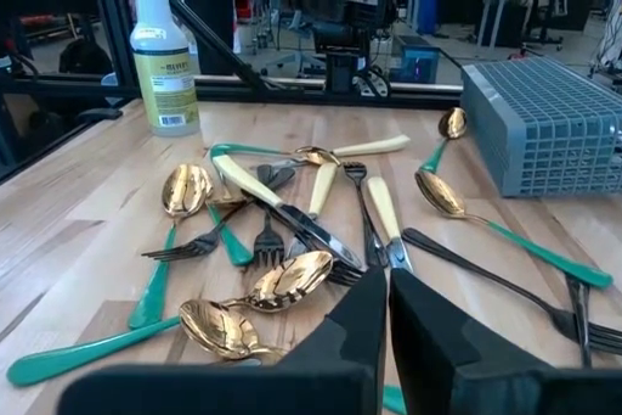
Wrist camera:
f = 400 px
### In the camera's view, should the gripper head left or right to get from the cream-handled knife located at 327,169 to the dark fork located at 614,341?
right

### A point further along the ray from the dark fork located at 614,341 past the cream-handled knife located at 327,169 lies on which side of the cream-handled knife located at 327,169, left or right?
left

### Which of the cream-handled knife located at 327,169 or the dark fork located at 614,341 has the larger y coordinate if y increases downward in the image?
the dark fork

